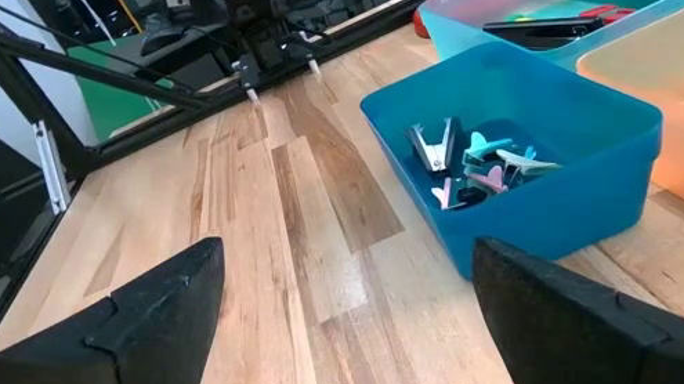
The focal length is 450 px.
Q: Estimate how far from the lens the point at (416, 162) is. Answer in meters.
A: 0.392
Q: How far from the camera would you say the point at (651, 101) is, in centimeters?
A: 32.4
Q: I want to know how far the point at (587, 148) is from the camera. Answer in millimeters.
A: 299
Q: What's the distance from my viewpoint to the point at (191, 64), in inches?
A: 44.2
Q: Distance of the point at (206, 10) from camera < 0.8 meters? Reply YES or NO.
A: YES
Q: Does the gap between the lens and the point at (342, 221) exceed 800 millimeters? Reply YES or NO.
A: NO
